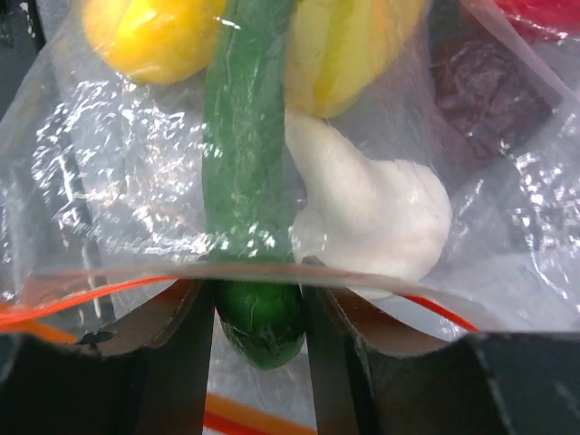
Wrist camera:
**The spot at x=201, y=410 and the spot at x=76, y=109: which one is nearer to the camera? Tell me briefly.**
That would be the spot at x=201, y=410.

**the spot at x=143, y=396 or the spot at x=76, y=72 nearer to camera
Tell me briefly.**
The spot at x=143, y=396, I think.

**Please report the distance between the lens and the spot at x=241, y=275. Tell me briefly.**
It's 11.4 centimetres away.

**What's the camera's distance to the spot at x=326, y=286? Tell me briefly.**
The spot at x=326, y=286 sits about 11.0 centimetres away.

**the depth at the spot at x=389, y=247? Tell me briefly.**
It's roughly 14.5 centimetres from the lens.

**need distance the spot at x=76, y=109 to the spot at x=76, y=72
Tell me briefly.**
That's roughly 1.7 centimetres.

